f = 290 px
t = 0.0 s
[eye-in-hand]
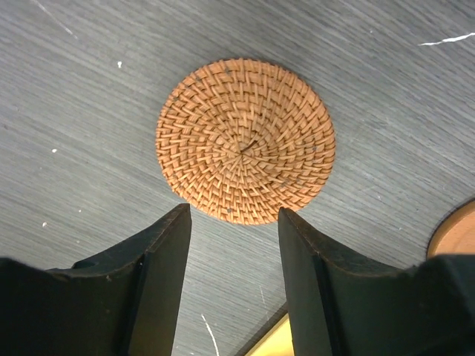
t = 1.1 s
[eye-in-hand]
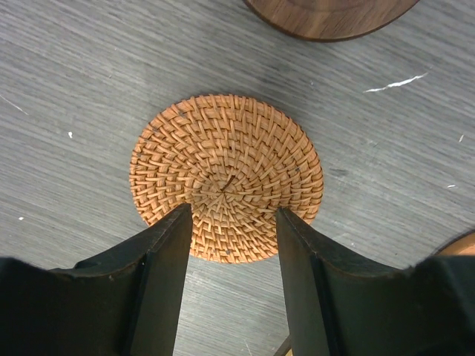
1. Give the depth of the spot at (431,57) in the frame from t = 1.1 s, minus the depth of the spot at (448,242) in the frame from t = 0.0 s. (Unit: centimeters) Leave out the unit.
-5.7
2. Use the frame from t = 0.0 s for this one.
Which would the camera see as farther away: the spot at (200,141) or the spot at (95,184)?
spot at (95,184)
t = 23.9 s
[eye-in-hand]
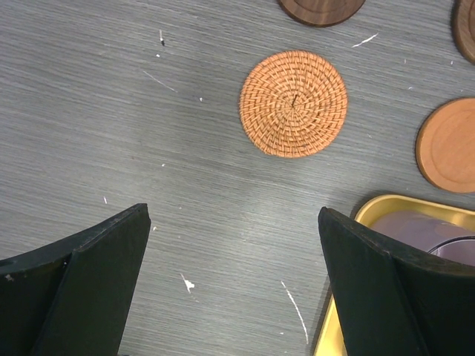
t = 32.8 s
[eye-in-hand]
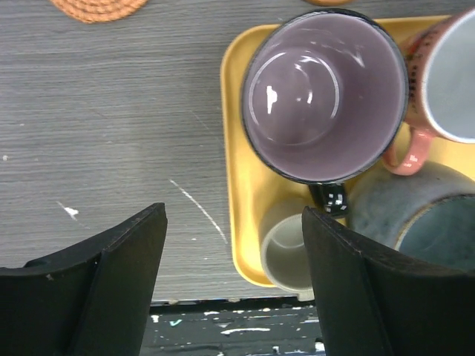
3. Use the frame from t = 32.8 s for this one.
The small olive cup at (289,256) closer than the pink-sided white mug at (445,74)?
no
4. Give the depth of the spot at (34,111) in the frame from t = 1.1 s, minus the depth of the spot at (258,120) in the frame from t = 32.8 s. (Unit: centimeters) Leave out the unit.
-8.4
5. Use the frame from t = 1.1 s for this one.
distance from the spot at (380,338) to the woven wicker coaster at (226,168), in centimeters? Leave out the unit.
10.0
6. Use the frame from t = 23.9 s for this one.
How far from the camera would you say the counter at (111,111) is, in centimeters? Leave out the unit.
27.5
